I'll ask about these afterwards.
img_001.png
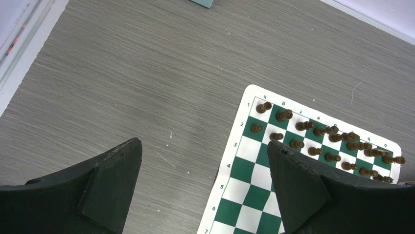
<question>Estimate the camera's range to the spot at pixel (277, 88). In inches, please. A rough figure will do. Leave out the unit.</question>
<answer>15</answer>
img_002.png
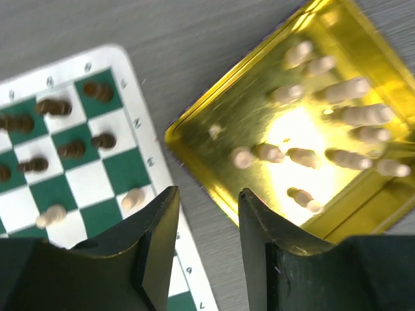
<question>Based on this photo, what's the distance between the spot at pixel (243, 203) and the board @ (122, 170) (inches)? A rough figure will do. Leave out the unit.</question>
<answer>7</answer>
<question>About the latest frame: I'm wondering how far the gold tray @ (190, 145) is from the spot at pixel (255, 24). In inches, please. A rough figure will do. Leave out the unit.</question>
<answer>5</answer>
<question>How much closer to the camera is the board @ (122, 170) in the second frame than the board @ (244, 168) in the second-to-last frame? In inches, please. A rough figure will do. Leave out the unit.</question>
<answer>4</answer>
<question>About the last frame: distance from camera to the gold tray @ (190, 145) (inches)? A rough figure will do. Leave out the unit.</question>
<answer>10</answer>
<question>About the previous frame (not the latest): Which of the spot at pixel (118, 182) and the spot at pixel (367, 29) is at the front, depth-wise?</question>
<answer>spot at pixel (118, 182)</answer>
